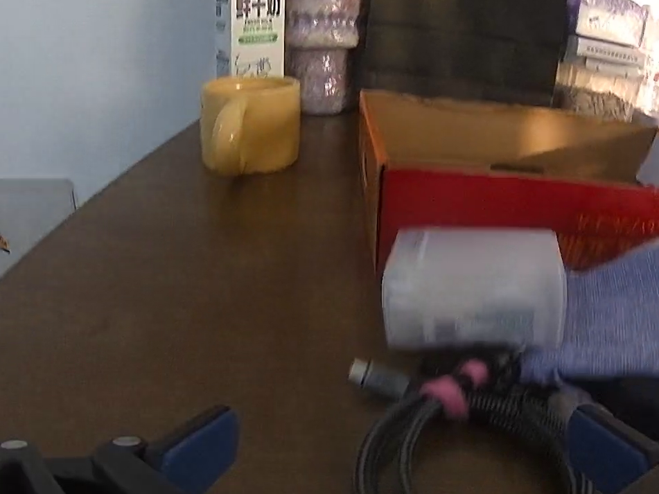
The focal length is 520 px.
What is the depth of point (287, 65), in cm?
64.4
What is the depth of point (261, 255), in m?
0.33
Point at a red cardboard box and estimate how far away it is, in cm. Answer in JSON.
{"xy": [547, 208], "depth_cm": 28.9}
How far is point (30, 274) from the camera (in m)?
0.28
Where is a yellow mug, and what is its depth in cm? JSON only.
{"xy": [249, 125], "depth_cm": 42.1}
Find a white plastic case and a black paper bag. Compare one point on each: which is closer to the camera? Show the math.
White plastic case: at (474, 298), depth: about 22.8 cm
Black paper bag: at (470, 1), depth: about 59.1 cm
Compare the depths: 22.8 < 59.1
Answer: white plastic case
